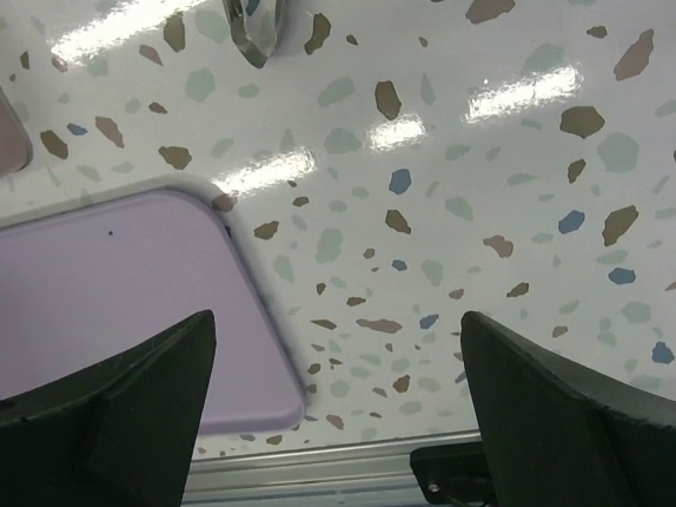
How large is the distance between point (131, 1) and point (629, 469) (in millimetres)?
273

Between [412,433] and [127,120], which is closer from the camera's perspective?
[127,120]

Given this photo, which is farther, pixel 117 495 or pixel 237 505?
pixel 237 505

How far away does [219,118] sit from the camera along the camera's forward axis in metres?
0.26

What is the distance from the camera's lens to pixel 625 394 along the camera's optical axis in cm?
8.2

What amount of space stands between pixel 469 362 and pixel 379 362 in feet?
0.68

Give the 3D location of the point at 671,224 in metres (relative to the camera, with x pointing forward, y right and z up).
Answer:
(0.254, 0.186, 0.016)

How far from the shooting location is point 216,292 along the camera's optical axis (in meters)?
0.32

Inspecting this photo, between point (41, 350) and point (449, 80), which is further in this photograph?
point (41, 350)

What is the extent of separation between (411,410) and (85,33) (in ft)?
1.09

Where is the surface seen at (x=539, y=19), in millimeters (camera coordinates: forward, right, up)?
(213, 93, 107)

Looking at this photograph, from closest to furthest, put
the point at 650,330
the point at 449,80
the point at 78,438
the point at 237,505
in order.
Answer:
the point at 78,438 → the point at 449,80 → the point at 650,330 → the point at 237,505

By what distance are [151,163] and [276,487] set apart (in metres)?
0.34

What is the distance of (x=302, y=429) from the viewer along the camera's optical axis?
399 millimetres

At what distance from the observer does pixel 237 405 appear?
389 millimetres

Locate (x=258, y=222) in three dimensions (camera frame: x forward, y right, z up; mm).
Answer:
(292, -50, 19)

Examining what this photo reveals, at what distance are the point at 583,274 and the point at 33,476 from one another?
29.0 cm

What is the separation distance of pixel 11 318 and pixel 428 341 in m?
0.33

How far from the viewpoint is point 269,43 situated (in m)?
0.23

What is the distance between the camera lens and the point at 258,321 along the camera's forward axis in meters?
0.33

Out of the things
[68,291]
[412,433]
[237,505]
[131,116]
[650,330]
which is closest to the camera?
[131,116]

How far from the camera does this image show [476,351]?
13.4 cm

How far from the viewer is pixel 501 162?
250 mm
